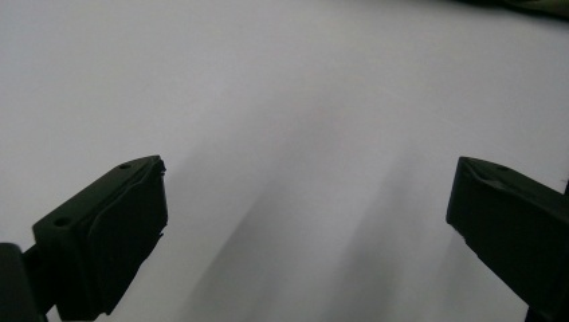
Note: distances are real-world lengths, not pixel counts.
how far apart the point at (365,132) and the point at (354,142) Somewhere around 0.9 centimetres.
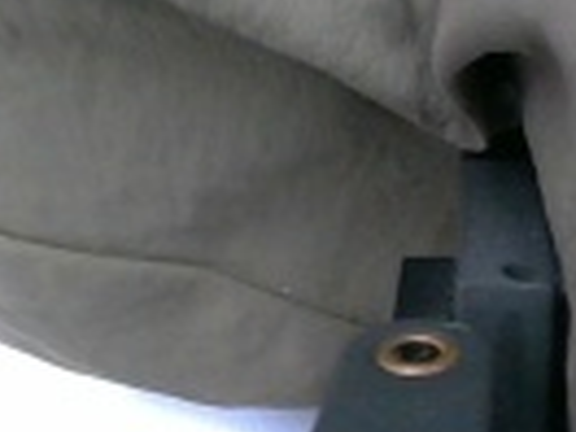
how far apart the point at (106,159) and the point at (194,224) Somewhere around 1.1 centimetres.
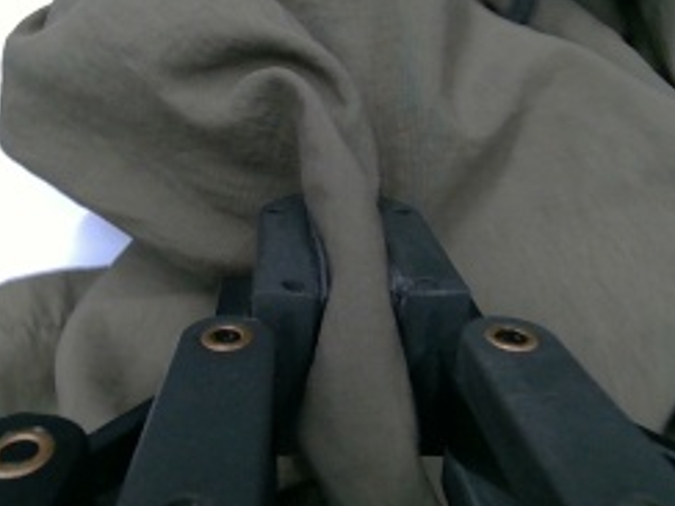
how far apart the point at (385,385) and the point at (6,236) Somewhere around 15.9 centimetres.
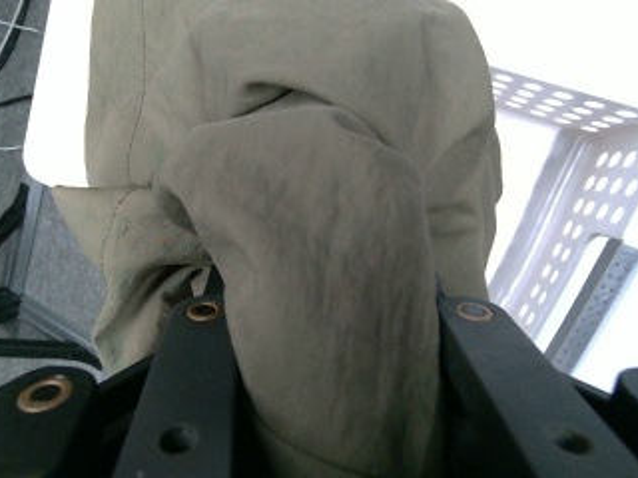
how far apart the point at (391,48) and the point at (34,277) Somewhere around 151.8 centimetres.
